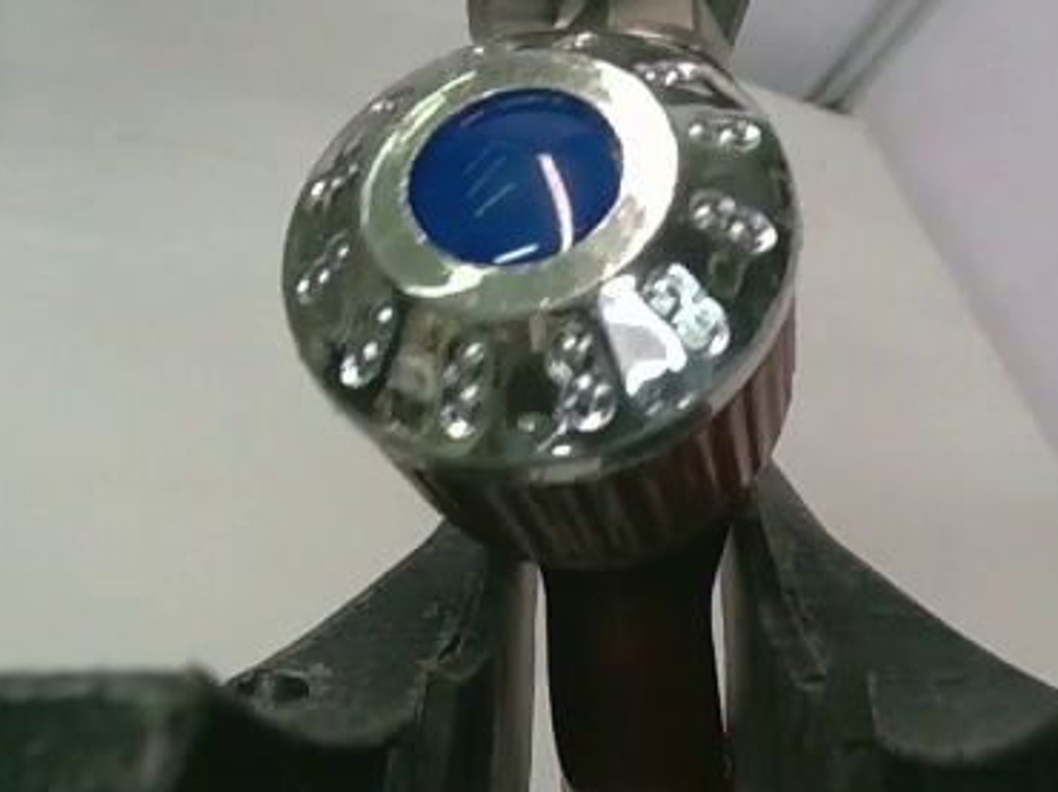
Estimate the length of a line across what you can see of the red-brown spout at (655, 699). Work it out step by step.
Real span ≈ 1.8 cm
Endpoints: (551, 703), (720, 697)
Span in pixels = √((720 − 551)² + (703 − 697)²) = 169 px
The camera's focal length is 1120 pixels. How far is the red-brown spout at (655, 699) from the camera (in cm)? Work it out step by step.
Distance = focal length × real span ÷ span in pixels = 1120 × 1.8 ÷ 169 = 11.9 cm
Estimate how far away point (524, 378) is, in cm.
7.7
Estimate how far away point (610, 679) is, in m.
0.111
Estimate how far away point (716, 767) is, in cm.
12.0
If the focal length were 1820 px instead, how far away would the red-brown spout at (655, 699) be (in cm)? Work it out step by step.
Distance = focal length × real span ÷ span in pixels = 1820 × 1.8 ÷ 169 = 19.4 cm
